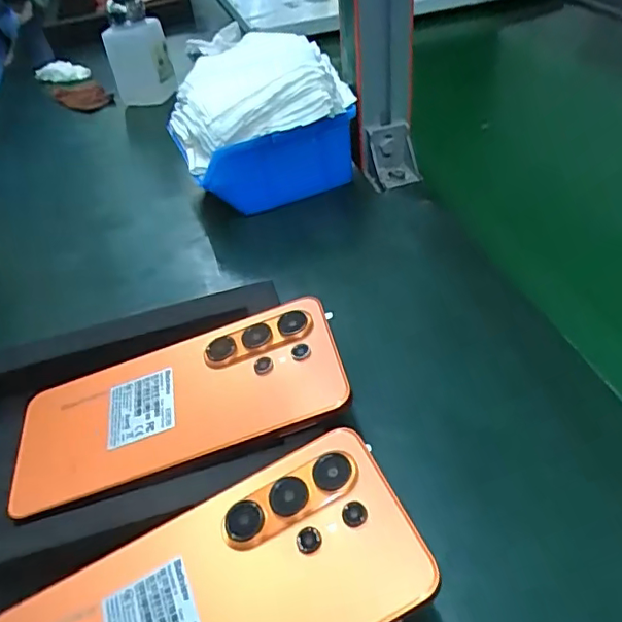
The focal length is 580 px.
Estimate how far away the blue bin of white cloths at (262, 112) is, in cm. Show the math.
Opposite edges: (168, 119), (354, 117)
Actual span across the view ≈ 15.2 cm
Apparent span = √((354 - 168)² + (119 - 117)²) = 186 px
Depth = focal length × actual span / apparent span = 580 × 15.2 / 186 = 47.4 cm
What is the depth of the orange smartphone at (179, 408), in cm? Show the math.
Opposite edges: (14, 466), (339, 353)
Actual span across the view ≈ 17.2 cm
Apparent span = √((339 - 14)² + (466 - 353)²) = 344 px
Depth = focal length × actual span / apparent span = 580 × 17.2 / 344 = 29.0 cm
